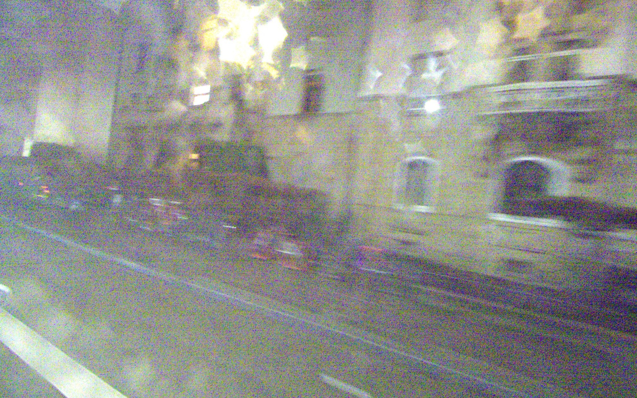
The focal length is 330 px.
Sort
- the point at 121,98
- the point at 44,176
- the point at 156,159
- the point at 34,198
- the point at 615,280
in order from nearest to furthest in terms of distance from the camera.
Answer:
the point at 615,280 < the point at 34,198 < the point at 44,176 < the point at 156,159 < the point at 121,98

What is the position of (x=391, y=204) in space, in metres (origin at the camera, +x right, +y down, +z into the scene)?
(2.74, -0.11, 12.48)

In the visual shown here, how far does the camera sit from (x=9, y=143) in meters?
40.3

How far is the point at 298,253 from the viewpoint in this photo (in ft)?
23.0

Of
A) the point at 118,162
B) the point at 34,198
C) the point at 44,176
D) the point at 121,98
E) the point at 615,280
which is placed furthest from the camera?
the point at 121,98

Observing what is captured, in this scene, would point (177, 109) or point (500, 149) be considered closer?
point (500, 149)

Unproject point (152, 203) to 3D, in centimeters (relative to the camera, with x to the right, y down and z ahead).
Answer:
(-535, -13, 1046)

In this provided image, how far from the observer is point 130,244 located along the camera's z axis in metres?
7.76

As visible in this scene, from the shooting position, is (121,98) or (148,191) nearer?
(148,191)

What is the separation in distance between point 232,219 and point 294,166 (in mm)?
7078

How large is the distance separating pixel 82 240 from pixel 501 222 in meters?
11.4

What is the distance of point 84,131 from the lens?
91.4 feet

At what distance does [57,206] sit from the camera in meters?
13.8

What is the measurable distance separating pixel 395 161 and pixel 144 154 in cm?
1619

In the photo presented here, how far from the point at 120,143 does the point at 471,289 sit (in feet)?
66.3

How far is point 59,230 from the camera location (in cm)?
842

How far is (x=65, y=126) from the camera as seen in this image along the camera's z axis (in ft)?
108

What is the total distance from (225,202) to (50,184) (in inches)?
416

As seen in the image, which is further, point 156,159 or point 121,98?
point 121,98

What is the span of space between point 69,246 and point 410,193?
35.2ft

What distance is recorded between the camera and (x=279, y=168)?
606 inches

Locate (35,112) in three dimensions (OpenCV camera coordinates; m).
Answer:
(-31.00, -9.97, 35.74)

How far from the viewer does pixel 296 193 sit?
1010cm
